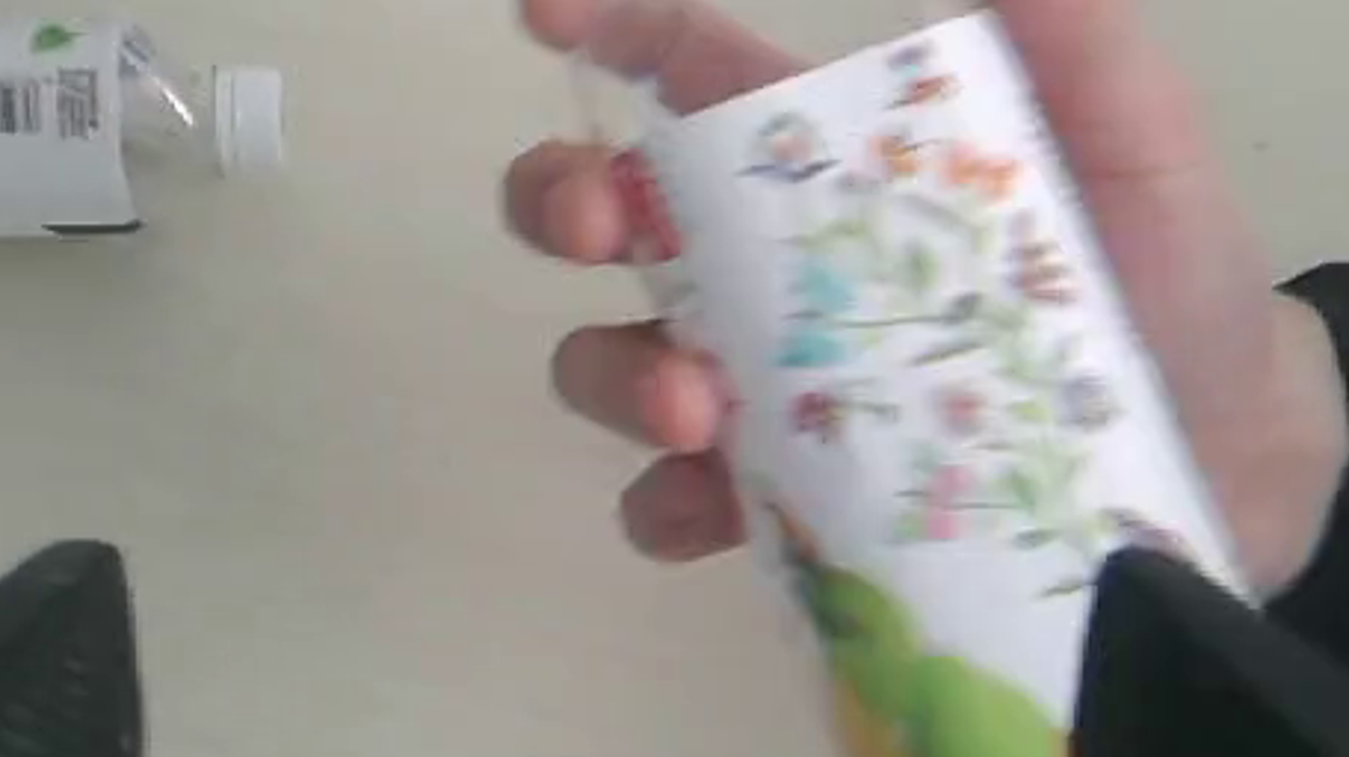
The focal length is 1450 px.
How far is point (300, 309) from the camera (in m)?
0.430
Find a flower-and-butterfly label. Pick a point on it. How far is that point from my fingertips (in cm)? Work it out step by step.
Where the fingertips would meet: pixel (597, 632), depth ≈ 12.0 cm
Flower-and-butterfly label: pixel (954, 433), depth ≈ 17.3 cm
Forward = object depth − fingertip depth = 17.3 − 12.0 = 5.3 cm
Right of the fingertips ≈ 4.2 cm
Down from the fingertips ≈ -1.0 cm
Distance = √(forward² + right² + down²) = √(5.3² + 4.2² + (-1.0)²) = 6.8 cm
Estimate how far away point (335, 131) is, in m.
0.456
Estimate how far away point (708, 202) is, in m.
0.183
